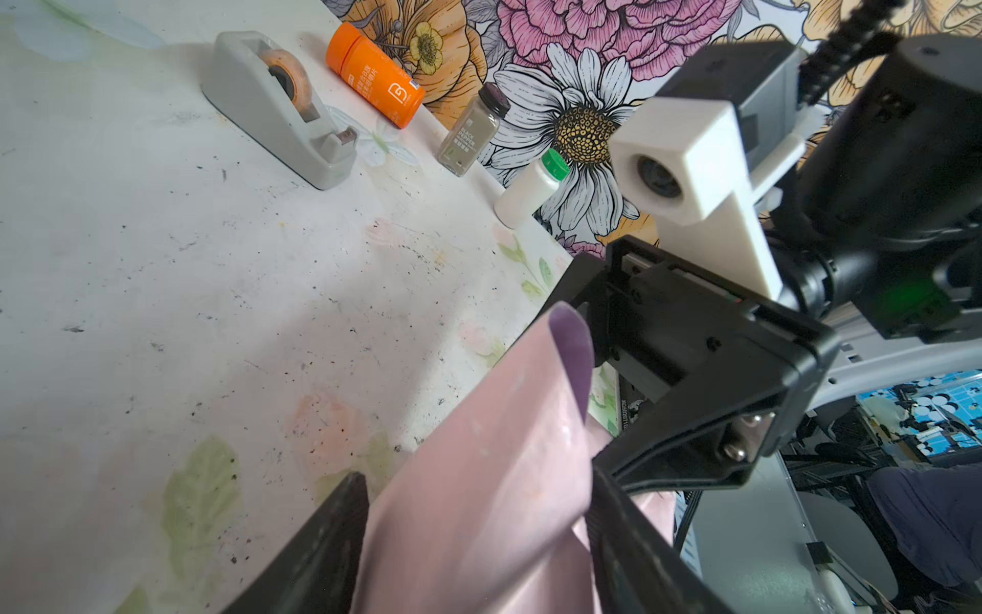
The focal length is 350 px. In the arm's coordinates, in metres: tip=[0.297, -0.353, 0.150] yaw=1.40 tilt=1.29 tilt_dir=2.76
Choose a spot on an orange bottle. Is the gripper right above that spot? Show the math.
Orange bottle: at (370, 71)
Going straight down, the gripper lands at: (316, 565)
Gap right in the image: about -0.086 m (measured in the arm's xy plane; from this camera angle, the point appears right of the landing spot)
Gap up in the image: about 0.423 m
Image right, in the arm's axes = (cos(yaw), sin(yaw)) = (cos(1.40), sin(1.40)) = (0.170, 0.985)
Image up, in the arm's axes = (-sin(yaw), cos(yaw)) = (-0.985, 0.170)
Move = gap right * image right + gap up * image up = -0.086 * (0.170, 0.985) + 0.423 * (-0.985, 0.170) = (-0.431, -0.013) m
Goal = tip + move = (0.297, -0.353) + (-0.431, -0.013) = (-0.134, -0.366) m
Distance to move = sqrt((-0.431)^2 + (-0.013)^2) = 0.431 m
Lined up (within 0.02 m)? 0.431 >= 0.02, so no
